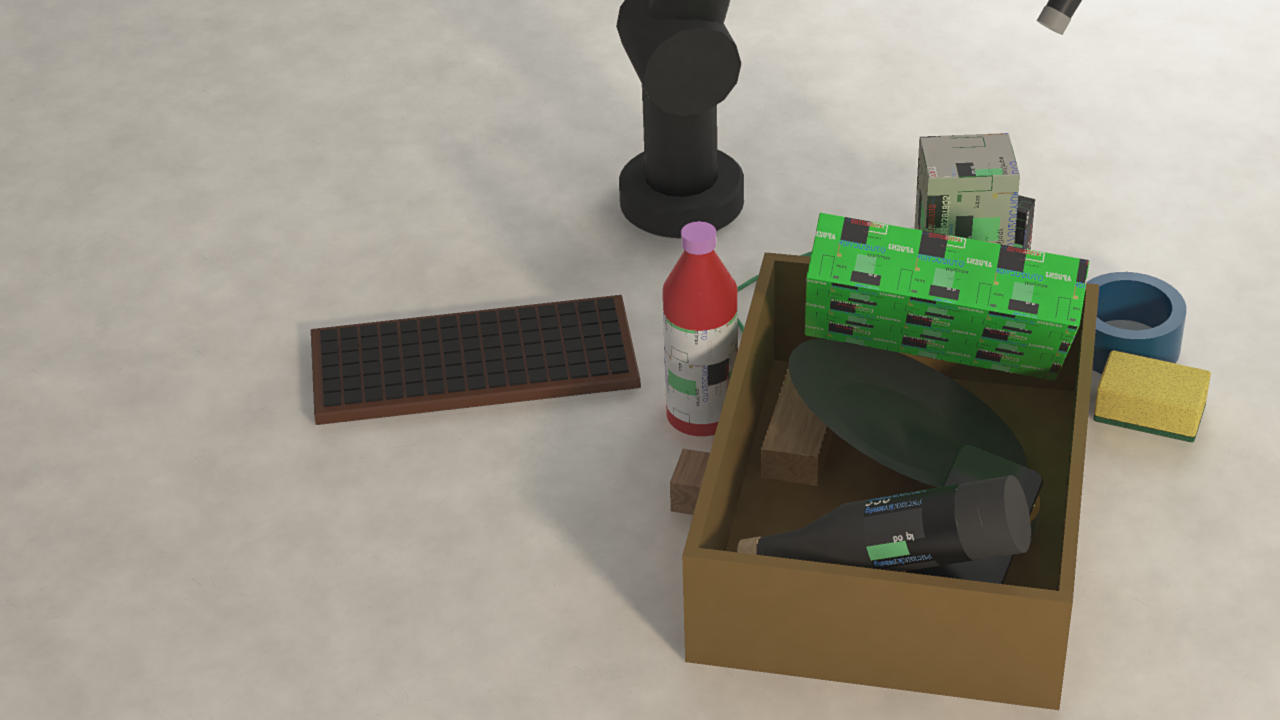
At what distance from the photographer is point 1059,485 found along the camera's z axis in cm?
199.4

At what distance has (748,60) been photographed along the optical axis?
2554 mm

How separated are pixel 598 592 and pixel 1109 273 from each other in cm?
60.1

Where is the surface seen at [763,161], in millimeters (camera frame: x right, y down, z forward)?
(130, -209, 2399)

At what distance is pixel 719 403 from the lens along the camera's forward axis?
80.46 inches

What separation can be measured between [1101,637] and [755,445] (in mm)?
364

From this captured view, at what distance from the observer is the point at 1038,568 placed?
1.92 meters

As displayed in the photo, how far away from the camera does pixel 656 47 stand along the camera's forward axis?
7.083 ft

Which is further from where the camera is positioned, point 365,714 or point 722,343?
point 722,343

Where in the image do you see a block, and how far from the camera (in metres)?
(794,440), 1.999 metres

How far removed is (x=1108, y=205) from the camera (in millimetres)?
2318

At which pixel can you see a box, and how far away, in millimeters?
(943,296), 1857 millimeters

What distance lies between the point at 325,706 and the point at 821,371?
20.19 inches

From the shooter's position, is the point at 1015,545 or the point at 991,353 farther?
the point at 991,353

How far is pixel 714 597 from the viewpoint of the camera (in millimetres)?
1796

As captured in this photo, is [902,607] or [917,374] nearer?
[902,607]

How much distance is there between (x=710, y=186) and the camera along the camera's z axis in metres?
2.30

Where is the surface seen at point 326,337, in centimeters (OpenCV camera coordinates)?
(-29.7, -2.1, 216.5)

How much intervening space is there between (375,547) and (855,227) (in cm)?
49.5
